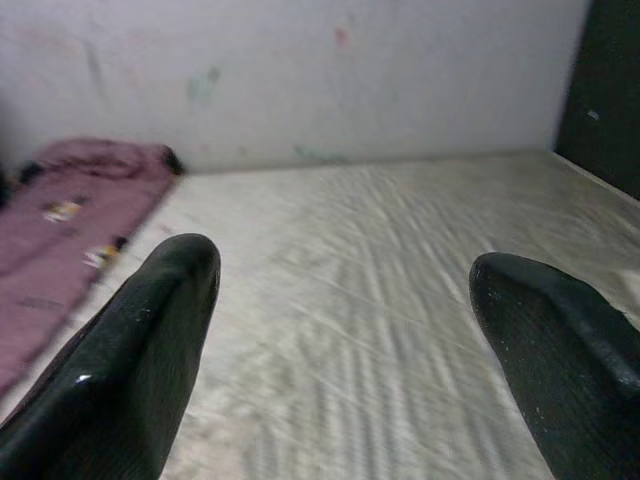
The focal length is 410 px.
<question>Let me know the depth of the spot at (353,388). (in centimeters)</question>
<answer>60.1</answer>
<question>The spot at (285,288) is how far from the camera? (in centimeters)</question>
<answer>81.2</answer>
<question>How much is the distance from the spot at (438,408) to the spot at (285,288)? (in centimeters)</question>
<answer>36.8</answer>
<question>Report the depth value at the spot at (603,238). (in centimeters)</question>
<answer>90.9</answer>
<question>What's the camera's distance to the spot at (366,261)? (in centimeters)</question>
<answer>87.8</answer>
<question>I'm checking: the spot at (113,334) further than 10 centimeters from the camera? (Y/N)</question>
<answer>N</answer>
